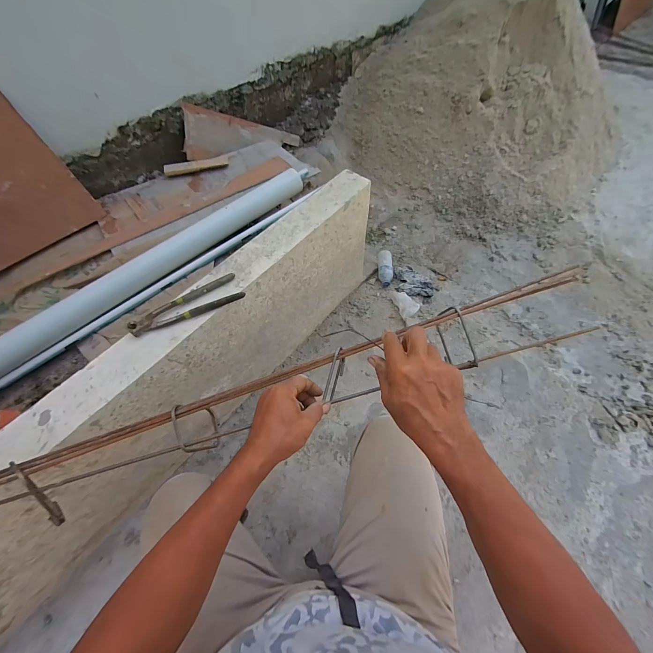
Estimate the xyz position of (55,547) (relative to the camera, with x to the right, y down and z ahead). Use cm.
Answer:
(-55.8, 45.4, 58.2)

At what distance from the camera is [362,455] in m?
0.608

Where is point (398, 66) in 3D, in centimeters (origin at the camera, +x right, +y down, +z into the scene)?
(35.6, -128.2, 140.4)

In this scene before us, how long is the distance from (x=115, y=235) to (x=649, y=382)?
1906mm

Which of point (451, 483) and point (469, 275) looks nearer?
point (451, 483)

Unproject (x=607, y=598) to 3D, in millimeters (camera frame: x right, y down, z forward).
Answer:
(669, 647, 675)

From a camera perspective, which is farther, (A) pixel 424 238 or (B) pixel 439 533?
(A) pixel 424 238

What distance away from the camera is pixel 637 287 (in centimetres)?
118.6

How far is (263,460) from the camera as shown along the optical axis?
0.336m

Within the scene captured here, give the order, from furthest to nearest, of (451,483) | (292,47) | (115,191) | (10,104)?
(292,47) → (115,191) → (10,104) → (451,483)

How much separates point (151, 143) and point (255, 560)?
4.630 ft

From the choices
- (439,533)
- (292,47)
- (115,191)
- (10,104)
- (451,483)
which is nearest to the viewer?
(451,483)

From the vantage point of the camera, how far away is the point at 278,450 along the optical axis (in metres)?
0.344

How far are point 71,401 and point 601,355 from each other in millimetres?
1542

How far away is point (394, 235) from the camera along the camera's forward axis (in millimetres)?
1326

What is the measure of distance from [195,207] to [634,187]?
210.8 cm

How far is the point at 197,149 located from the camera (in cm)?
118.2

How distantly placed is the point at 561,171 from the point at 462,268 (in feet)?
2.389

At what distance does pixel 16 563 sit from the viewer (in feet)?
1.714

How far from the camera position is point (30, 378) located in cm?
78.5

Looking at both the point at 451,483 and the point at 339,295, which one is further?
the point at 339,295

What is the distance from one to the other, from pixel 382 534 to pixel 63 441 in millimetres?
540

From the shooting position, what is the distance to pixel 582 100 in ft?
4.529
